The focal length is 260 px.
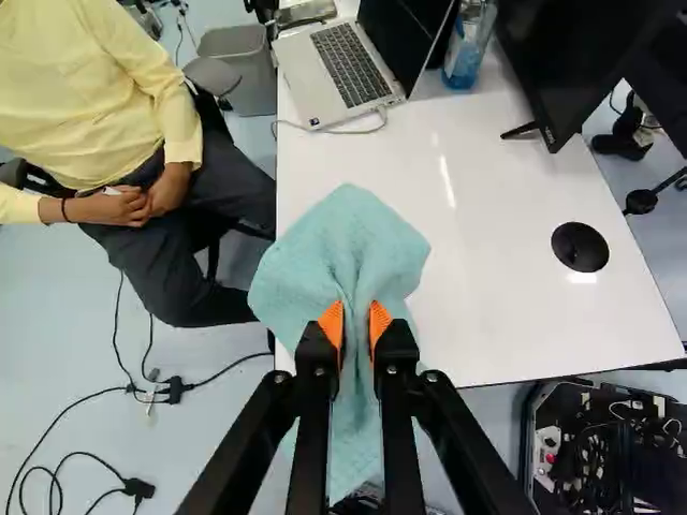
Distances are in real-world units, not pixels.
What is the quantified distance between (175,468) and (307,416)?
137.0cm

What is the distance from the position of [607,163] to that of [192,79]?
6.245ft

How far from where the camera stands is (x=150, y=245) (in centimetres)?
66.0

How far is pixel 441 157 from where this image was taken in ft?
1.609

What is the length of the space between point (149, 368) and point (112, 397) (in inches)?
7.85

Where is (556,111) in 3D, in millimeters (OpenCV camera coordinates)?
(332, -258, 410)

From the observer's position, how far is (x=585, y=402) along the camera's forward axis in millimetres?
868

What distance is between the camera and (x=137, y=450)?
3.407 feet

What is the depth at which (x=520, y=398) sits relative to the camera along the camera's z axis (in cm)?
101.2

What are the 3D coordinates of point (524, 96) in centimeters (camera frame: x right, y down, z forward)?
(36.1, -36.5, 53.2)

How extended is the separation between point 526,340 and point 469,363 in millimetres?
91

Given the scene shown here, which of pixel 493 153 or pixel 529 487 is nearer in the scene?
pixel 493 153

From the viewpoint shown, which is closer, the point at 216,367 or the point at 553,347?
the point at 553,347

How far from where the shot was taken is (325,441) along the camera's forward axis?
0.316 ft

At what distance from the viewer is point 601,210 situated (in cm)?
43.5

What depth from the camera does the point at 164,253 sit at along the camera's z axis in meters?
0.666

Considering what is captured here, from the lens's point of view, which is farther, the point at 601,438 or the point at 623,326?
the point at 601,438
